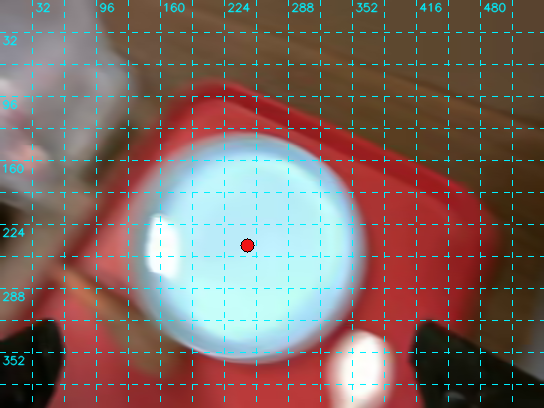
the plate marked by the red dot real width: 7.5 inches
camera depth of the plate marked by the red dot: 12.1 inches
